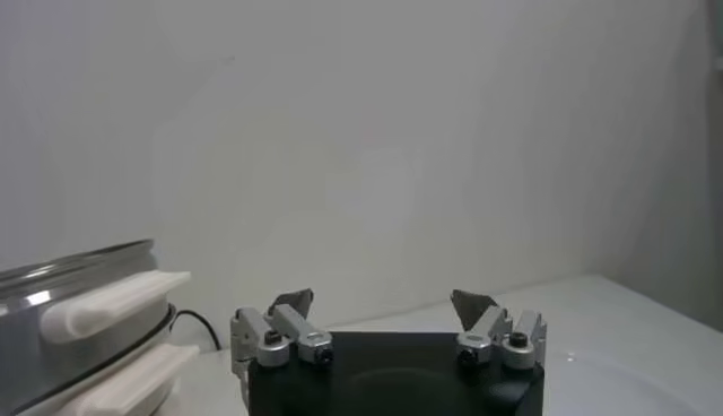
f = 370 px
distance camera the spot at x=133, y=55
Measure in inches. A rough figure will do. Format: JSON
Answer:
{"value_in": 23}
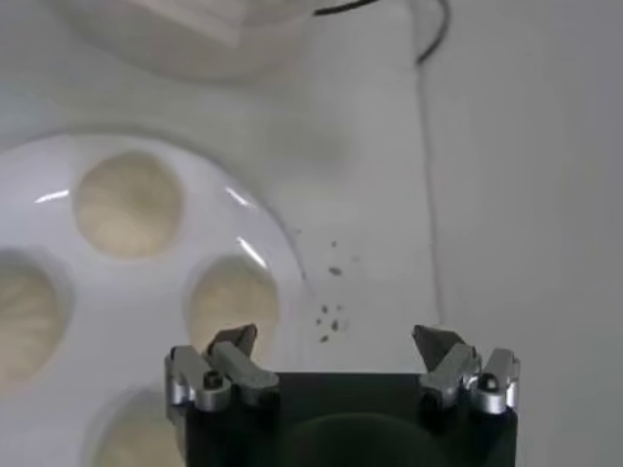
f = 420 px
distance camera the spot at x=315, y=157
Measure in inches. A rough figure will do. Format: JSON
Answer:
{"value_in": 15}
